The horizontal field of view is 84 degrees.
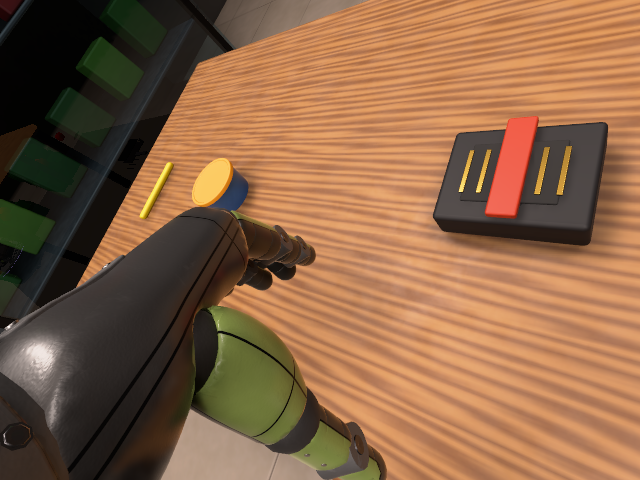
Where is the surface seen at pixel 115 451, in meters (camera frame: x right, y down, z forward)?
(-0.036, 0.037, 0.062)

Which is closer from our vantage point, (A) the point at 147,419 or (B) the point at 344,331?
(A) the point at 147,419

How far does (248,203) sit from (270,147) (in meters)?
0.141

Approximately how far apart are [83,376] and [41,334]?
0.013m

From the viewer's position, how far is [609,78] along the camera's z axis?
43.5cm

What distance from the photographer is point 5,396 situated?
5.8cm

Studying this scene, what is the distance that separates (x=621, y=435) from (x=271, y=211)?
57.0cm

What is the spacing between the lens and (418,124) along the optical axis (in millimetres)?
575

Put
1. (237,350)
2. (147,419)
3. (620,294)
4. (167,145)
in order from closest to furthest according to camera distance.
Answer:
(147,419), (237,350), (620,294), (167,145)

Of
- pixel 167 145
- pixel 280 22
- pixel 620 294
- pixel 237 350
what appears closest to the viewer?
pixel 237 350

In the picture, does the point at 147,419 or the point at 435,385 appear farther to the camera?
the point at 435,385

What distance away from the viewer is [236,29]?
3.533 m

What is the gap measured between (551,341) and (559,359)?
0.018m

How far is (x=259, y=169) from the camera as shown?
0.774m

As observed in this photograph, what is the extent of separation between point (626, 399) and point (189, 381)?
393 mm

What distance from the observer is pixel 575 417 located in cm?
32.5

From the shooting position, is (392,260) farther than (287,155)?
No

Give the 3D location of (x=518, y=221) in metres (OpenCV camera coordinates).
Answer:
(0.214, -0.020, 0.381)

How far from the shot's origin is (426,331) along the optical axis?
1.417ft

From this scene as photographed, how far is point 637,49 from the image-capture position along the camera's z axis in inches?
16.96

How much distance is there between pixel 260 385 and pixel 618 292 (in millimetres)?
395

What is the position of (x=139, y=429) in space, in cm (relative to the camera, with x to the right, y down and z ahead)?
(-3.4, 3.6, 6.7)

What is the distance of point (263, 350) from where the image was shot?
10.0 centimetres
